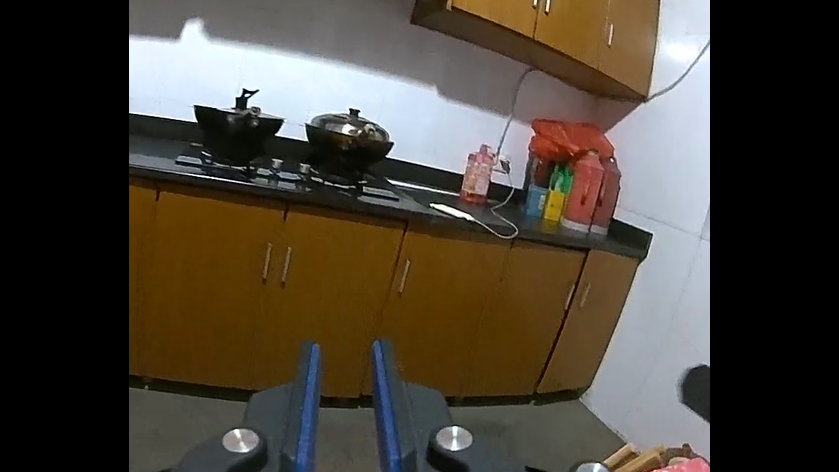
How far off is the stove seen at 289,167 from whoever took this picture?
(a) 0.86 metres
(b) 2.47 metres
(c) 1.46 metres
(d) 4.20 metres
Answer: (c) 1.46 metres
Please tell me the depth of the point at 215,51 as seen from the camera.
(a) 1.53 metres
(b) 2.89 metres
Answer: (a) 1.53 metres
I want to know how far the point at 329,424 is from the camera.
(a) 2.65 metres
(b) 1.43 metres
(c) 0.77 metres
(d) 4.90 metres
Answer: (b) 1.43 metres
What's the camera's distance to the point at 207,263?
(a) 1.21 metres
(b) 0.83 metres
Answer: (a) 1.21 metres
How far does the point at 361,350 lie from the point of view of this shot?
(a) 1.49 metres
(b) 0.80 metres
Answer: (a) 1.49 metres
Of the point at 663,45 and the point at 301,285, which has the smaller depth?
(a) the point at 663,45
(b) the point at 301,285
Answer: (b) the point at 301,285
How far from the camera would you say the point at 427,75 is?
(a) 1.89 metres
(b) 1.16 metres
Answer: (a) 1.89 metres
